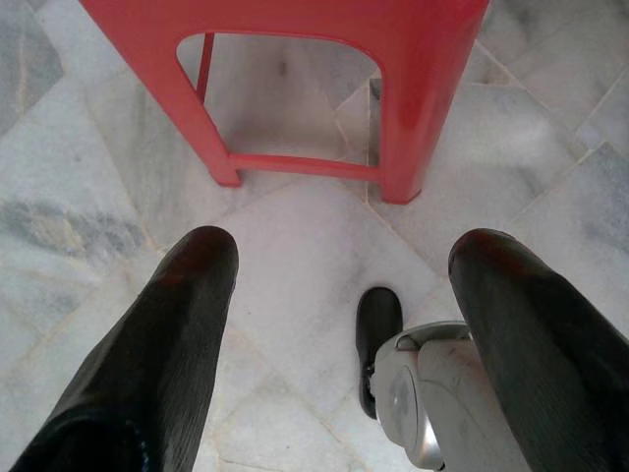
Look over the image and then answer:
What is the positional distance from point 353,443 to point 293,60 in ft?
2.071

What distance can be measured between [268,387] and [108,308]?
300mm

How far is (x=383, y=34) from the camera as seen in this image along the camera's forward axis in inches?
9.29

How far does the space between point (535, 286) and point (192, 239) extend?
7.5 centimetres

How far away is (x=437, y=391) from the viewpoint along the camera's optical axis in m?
0.231

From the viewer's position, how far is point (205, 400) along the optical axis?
0.266ft

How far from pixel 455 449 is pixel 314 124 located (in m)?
0.553

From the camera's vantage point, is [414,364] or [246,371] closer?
[414,364]

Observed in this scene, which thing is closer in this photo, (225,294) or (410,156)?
(225,294)

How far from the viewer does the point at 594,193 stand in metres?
0.623

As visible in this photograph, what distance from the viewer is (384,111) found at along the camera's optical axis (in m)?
0.341

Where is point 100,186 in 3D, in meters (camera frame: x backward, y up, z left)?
(-0.676, 0.084, 0.376)

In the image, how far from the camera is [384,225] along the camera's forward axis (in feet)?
2.086

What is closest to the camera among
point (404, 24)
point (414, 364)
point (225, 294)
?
point (225, 294)

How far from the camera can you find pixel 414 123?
0.356m

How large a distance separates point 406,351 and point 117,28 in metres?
0.315

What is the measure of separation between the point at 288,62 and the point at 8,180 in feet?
1.764

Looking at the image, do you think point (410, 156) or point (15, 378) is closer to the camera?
point (410, 156)

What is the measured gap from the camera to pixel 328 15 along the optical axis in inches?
8.97

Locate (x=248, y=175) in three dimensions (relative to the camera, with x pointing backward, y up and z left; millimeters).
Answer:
(-657, 99, 117)

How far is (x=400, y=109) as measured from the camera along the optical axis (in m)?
0.331

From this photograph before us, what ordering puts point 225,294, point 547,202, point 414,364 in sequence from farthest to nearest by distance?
1. point 547,202
2. point 414,364
3. point 225,294

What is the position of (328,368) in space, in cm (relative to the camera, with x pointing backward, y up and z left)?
(-62.1, -21.0, -1.6)
